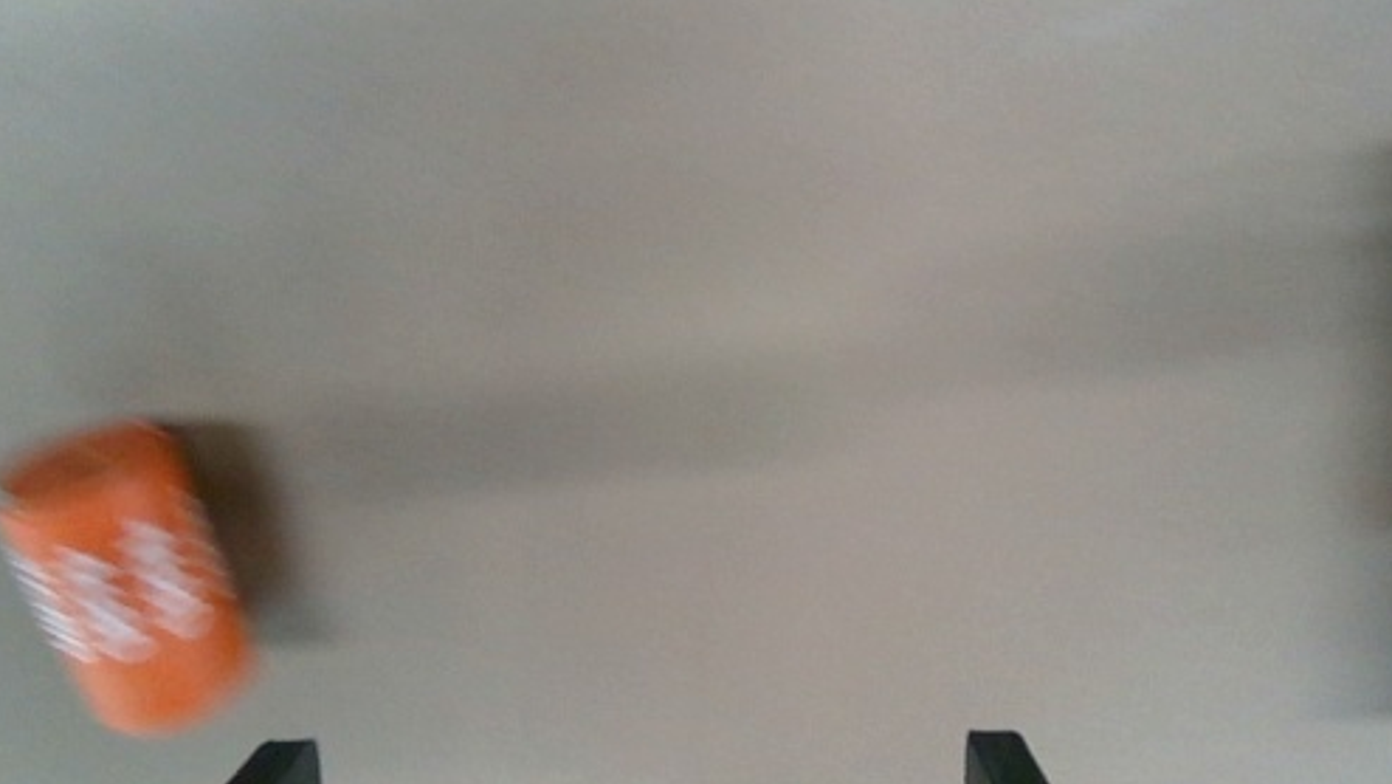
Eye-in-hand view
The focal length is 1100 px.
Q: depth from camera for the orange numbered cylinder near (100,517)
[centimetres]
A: 29 cm.
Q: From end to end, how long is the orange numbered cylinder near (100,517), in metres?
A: 0.09 m.
